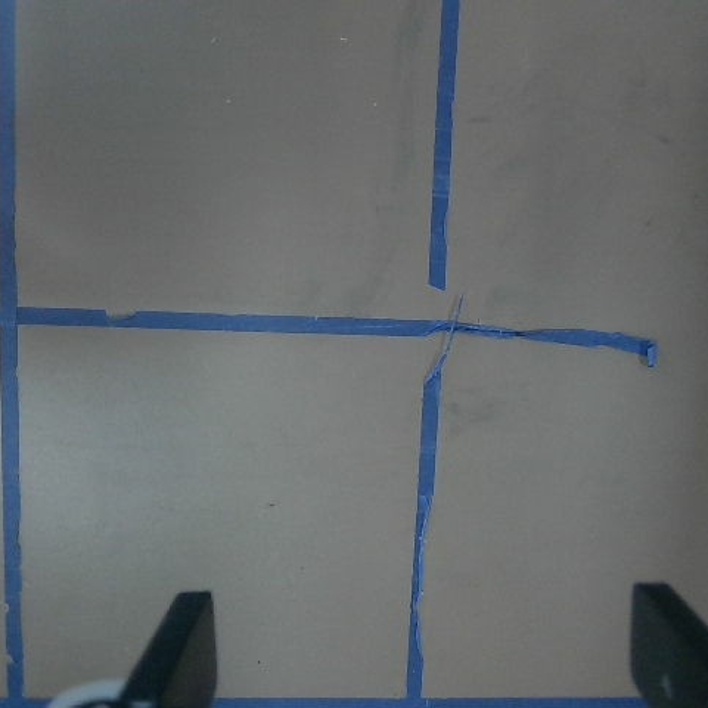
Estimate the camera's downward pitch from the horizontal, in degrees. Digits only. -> 82
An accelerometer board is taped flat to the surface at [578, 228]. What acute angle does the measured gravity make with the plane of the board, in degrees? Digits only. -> 90
